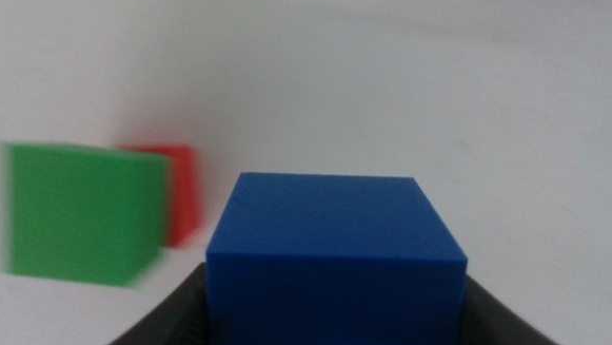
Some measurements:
**Looking at this photo, what's the depth of the green cube located at (79, 212)?
A. 0.17 m B. 0.28 m**
A

**If I'm looking through this camera, how far away is point (411, 72)?
A. 0.15 m B. 0.30 m C. 0.60 m**
B

**depth from camera for the blue cube located at (334, 260)
A. 0.09 m B. 0.04 m**
A

**Work out how far point (322, 96) is from the camera's viewpoint.
A. 0.45 m B. 0.30 m**
B

**Give an estimate of the distance between the green cube located at (79, 212) and the blue cube located at (334, 260).
A. 0.07 m B. 0.11 m**
B

**Which has the lower depth value, point (491, 193) or point (151, 322)?
A. point (151, 322) B. point (491, 193)**
A

**Taking point (488, 315) as the closer one, how much farther is point (138, 62)?
A. 0.38 m B. 0.18 m**
B

**Camera distance of point (379, 326)?
A. 0.18 m B. 0.10 m C. 0.32 m D. 0.57 m**
B

